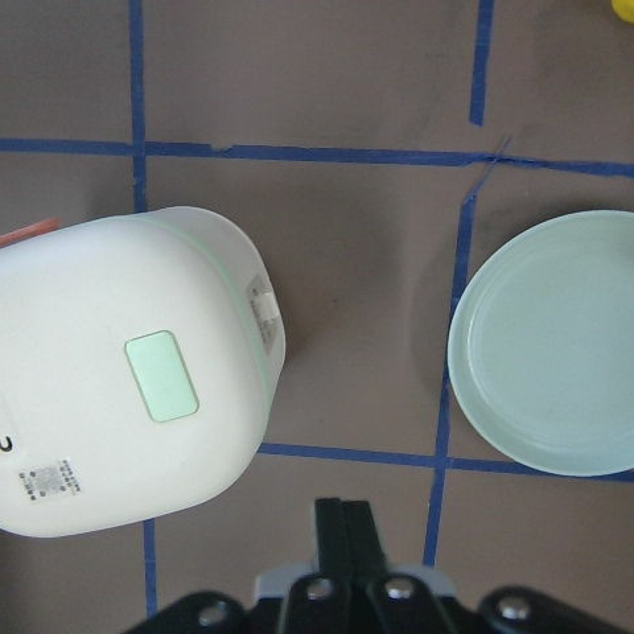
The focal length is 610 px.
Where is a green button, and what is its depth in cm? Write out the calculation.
Pixel: (156, 362)
Edge pixels: (147, 335), (176, 418)
Size in pixels = sqrt((176 - 147)**2 + (418 - 335)**2) = 88 px
True size ~ 4.4 cm
Depth = focal length * true size / size in pixels = 610 * 4.4 / 88 = 30.5 cm
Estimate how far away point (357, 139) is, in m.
0.44
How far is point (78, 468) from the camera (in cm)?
31.6
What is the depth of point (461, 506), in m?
0.51
